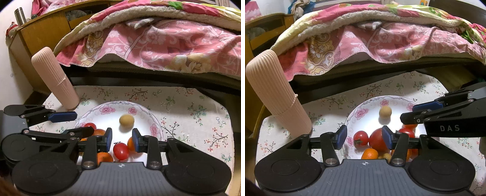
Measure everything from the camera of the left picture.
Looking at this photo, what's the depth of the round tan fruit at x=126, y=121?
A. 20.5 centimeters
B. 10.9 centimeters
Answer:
A
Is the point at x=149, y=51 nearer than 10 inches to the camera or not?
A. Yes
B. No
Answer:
A
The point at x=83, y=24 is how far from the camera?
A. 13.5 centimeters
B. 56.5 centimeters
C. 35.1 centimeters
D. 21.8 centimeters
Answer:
D
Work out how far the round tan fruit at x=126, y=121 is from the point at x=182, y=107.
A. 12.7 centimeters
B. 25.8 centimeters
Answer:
A
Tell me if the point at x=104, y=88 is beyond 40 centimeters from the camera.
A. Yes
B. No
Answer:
B
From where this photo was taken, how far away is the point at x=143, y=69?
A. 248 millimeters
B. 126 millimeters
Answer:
A
